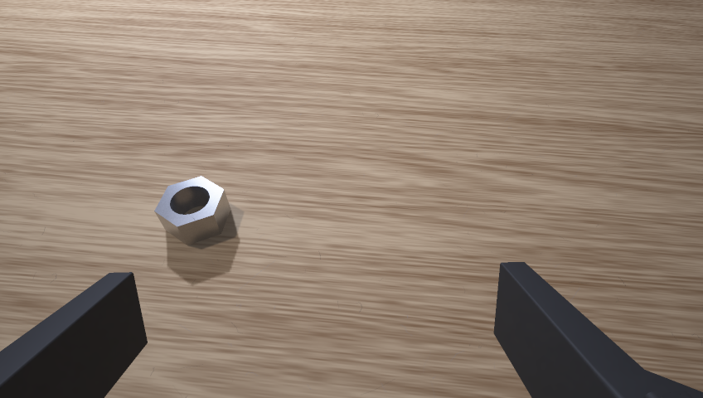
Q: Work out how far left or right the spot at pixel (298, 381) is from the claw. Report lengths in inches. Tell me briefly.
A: 0.5 inches left to line up with the spot at pixel (298, 381).
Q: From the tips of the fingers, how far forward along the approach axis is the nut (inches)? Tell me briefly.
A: 4.6 inches in the pointing direction.
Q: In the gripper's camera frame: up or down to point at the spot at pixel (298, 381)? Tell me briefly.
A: Camera frame says down.
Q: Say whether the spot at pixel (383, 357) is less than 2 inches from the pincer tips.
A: no
